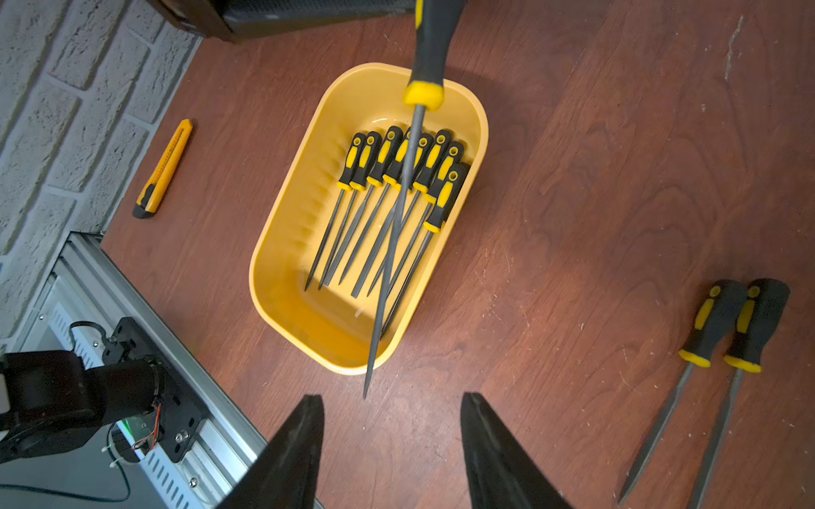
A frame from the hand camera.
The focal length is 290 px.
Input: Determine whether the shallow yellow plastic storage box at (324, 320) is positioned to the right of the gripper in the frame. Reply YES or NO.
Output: NO.
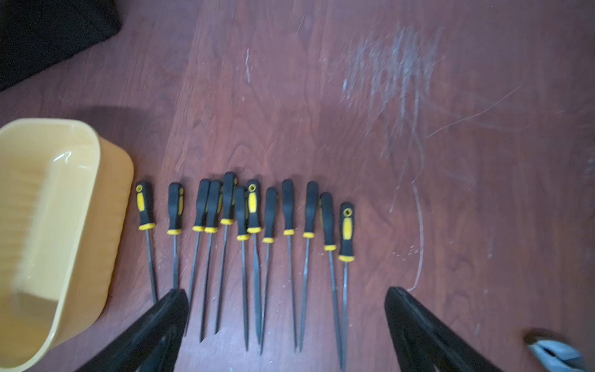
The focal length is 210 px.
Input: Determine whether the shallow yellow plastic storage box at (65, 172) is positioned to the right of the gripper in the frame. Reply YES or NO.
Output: NO.
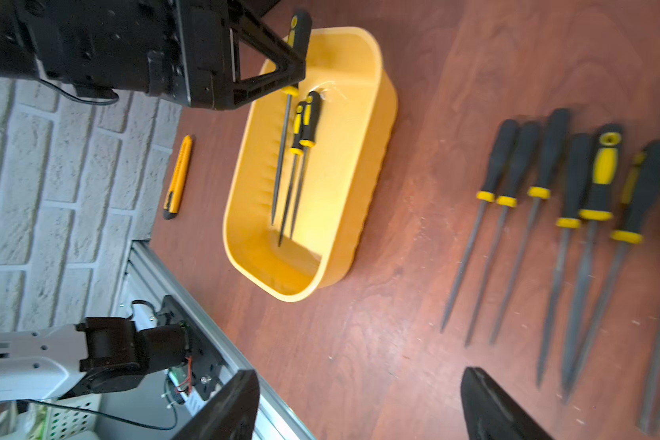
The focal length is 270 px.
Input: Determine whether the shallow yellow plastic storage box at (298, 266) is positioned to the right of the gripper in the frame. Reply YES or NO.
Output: NO.
